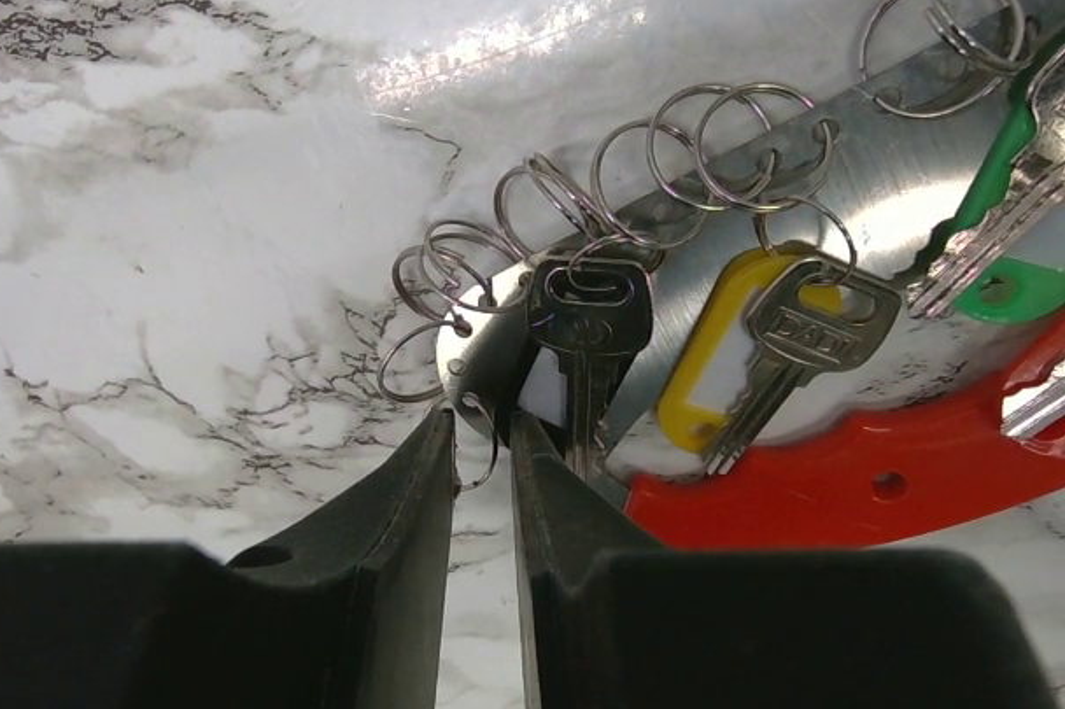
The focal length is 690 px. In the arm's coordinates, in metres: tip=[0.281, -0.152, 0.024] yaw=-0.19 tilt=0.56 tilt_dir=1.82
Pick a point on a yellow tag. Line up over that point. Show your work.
Yellow tag: pixel (706, 386)
Going straight down, the gripper lands at: (488, 417)
Error right in the picture ~ 0.046 m
Error up in the picture ~ 0.014 m
Picture right, in the arm's axes = (cos(yaw), sin(yaw)) = (cos(-0.19), sin(-0.19)) = (0.982, -0.189)
Picture up, in the arm's axes = (-sin(yaw), cos(yaw)) = (0.189, 0.982)
Move = error right * picture right + error up * picture up = 0.046 * (0.982, -0.189) + 0.014 * (0.189, 0.982) = (0.048, 0.005) m
New position = tip + move = (0.281, -0.152) + (0.048, 0.005) = (0.329, -0.147) m
Distance to move = sqrt(0.048**2 + 0.005**2) = 0.048 m
Lined up to begin with (within 0.02 m)? 0.048 >= 0.02, so no
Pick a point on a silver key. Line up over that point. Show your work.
Silver key: pixel (1037, 184)
Going straight down, the gripper lands at: (488, 417)
Error right in the picture ~ 0.094 m
Error up in the picture ~ 0.056 m
Picture right, in the arm's axes = (cos(yaw), sin(yaw)) = (cos(-0.19), sin(-0.19)) = (0.982, -0.189)
Picture up, in the arm's axes = (-sin(yaw), cos(yaw)) = (0.189, 0.982)
Move = error right * picture right + error up * picture up = 0.094 * (0.982, -0.189) + 0.056 * (0.189, 0.982) = (0.103, 0.037) m
New position = tip + move = (0.281, -0.152) + (0.103, 0.037) = (0.384, -0.115) m
Distance to move = sqrt(0.103**2 + 0.037**2) = 0.109 m
Lined up to begin with (within 0.02 m)? 0.109 >= 0.02, so no
